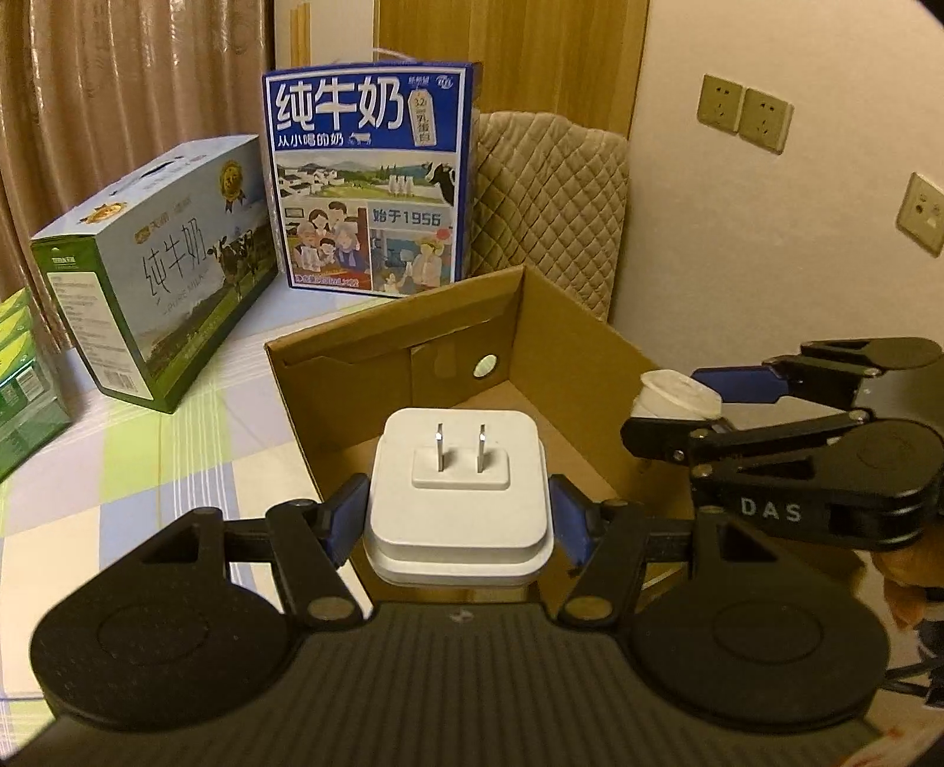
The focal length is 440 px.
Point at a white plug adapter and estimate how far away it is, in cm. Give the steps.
Pixel: (460, 501)
Edge pixels: (369, 495), (548, 500)
Apparent span = sqrt((548 - 369)**2 + (500 - 495)**2) = 179 px
Real span ~ 5.4 cm
Distance = focal length * real span / apparent span = 440 * 5.4 / 179 = 13.3 cm
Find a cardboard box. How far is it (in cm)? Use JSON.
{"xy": [152, 267], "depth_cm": 31.6}
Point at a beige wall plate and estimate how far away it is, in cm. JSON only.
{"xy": [765, 115], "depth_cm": 46.9}
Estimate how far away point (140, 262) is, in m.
0.30
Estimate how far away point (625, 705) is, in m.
0.04
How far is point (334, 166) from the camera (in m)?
0.42
